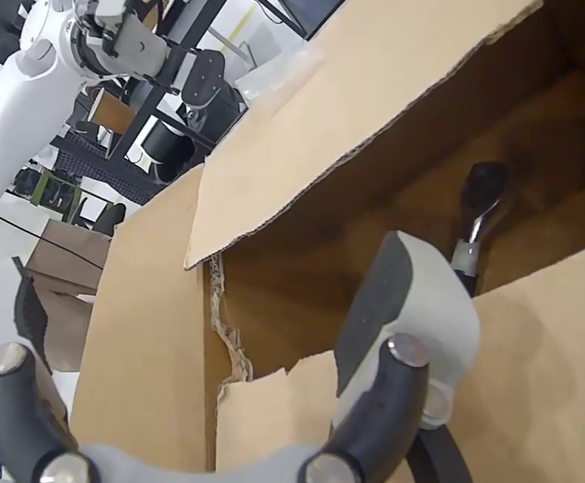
Operator: What's the depth to the point at (522, 246)?
(A) 17.8 inches
(B) 10.4 inches
Robot: B
Operator: What's the depth to the point at (468, 196)?
(A) 7.6 inches
(B) 5.3 inches
(C) 10.9 inches
(D) 3.7 inches
Robot: C
Operator: What's the depth to the point at (417, 60)?
(A) 1.6 inches
(B) 6.1 inches
(C) 3.2 inches
(D) 0.8 inches
Robot: B
Operator: What's the depth to the point at (538, 100)?
(A) 11.3 inches
(B) 18.1 inches
Robot: A
Operator: What's the depth to the point at (578, 194)?
(A) 2.8 inches
(B) 5.3 inches
(C) 10.0 inches
(D) 18.8 inches
Robot: C
